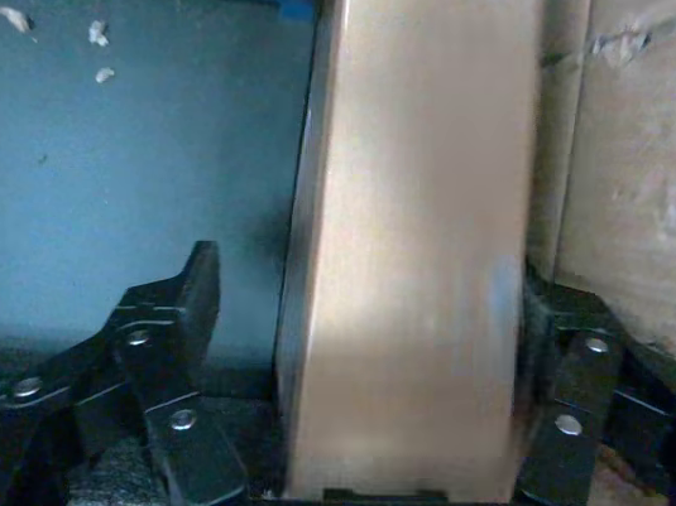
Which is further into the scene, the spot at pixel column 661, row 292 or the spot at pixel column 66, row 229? spot at pixel column 66, row 229
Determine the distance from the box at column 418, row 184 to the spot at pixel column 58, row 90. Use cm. 19.4
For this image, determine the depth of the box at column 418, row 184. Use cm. 12.1
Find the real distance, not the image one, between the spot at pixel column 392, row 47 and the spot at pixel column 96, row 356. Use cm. 8.9
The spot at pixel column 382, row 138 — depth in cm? 12.0
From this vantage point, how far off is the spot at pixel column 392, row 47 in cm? 12.1
